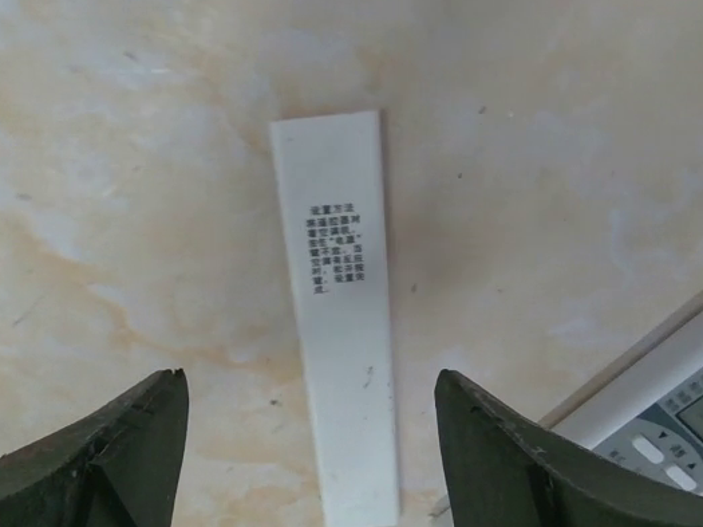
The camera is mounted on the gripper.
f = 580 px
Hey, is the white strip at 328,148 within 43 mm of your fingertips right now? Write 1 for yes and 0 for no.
0

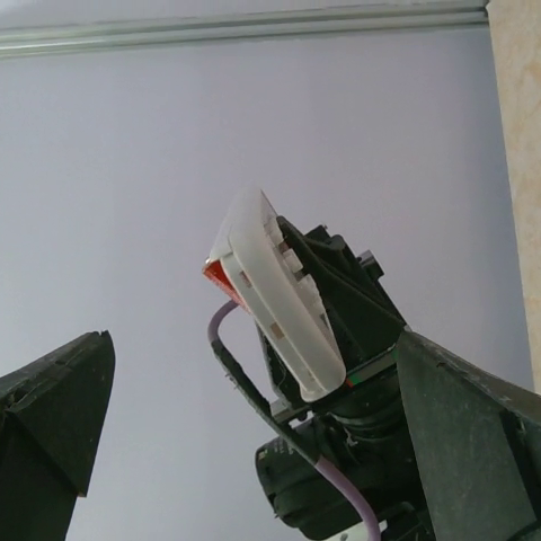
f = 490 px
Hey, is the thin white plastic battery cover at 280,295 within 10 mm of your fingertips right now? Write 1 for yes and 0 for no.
0

